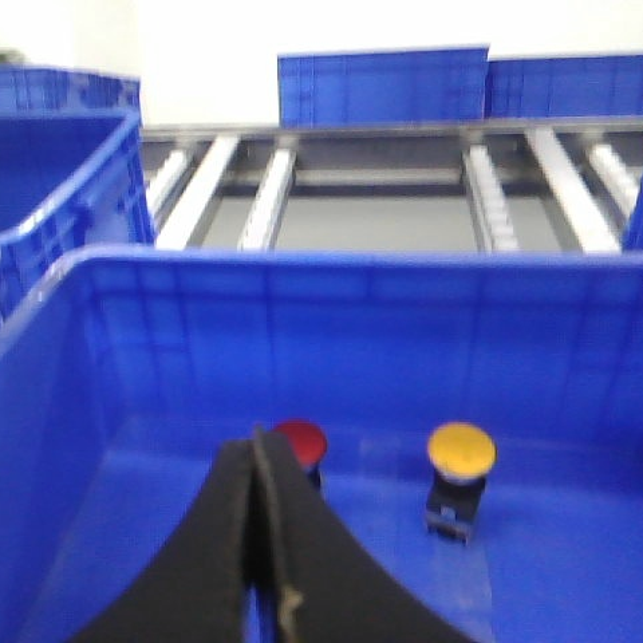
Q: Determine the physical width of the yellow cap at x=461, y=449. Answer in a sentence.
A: In reality, the yellow cap at x=461, y=449 is 3.9 cm wide.
